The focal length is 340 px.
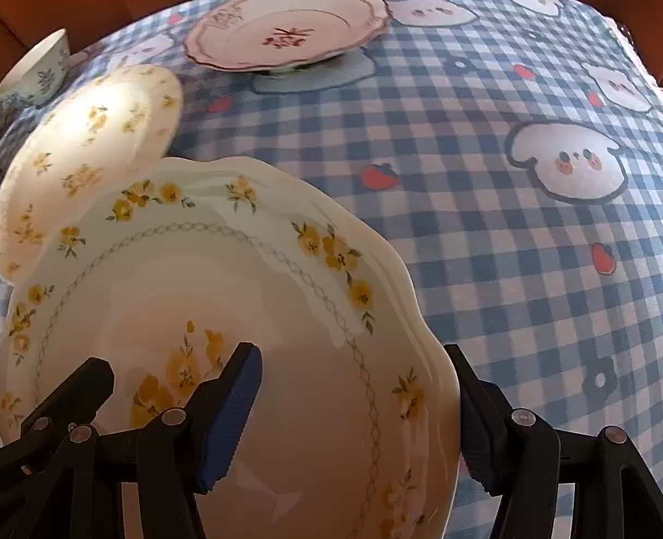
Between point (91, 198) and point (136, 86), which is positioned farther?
point (136, 86)

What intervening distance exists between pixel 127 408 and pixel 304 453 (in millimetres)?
83

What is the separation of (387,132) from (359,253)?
0.14m

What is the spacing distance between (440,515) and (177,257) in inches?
5.40

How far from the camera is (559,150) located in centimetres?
19.6

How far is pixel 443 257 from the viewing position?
0.17 m

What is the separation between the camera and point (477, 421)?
0.241 ft

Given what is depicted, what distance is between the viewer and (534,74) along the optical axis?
0.23 meters

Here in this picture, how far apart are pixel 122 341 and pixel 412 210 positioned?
165 millimetres

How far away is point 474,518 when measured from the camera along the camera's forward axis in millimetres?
123

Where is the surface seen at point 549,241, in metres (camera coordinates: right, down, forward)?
(0.130, -0.016, 0.172)

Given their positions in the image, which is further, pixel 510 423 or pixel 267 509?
pixel 267 509

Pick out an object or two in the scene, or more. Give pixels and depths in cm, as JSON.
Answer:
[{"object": "tabletop", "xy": [514, 196], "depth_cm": 18.4}]

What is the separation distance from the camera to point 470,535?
0.391ft

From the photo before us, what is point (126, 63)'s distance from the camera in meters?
0.28

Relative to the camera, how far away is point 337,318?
0.12 metres

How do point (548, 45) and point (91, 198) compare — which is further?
point (548, 45)

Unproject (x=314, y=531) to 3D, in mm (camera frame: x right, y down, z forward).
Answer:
(-7, 95, 95)
